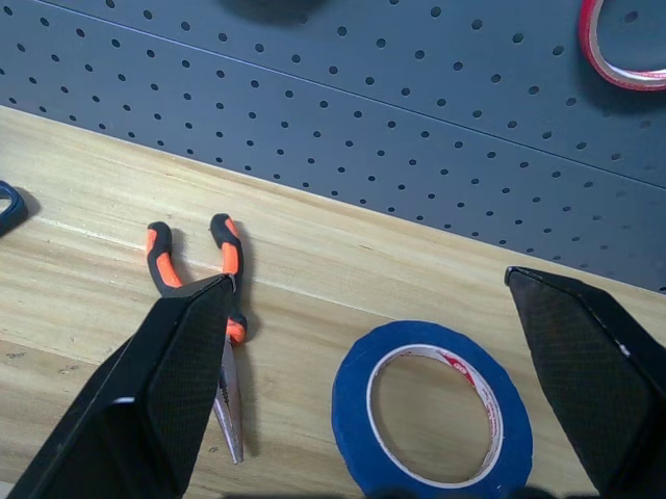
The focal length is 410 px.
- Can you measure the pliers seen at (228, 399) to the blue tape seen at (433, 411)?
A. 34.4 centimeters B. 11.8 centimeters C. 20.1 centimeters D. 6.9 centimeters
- B
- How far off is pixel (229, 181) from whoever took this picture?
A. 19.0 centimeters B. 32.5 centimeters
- B
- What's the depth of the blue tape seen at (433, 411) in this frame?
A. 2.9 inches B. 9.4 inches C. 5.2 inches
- B
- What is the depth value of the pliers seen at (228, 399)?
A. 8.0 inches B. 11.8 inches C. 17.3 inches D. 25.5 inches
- A
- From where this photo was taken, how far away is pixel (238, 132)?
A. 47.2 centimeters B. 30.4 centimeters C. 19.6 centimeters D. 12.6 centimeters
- B
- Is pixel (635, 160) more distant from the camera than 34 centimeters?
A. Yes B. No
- B
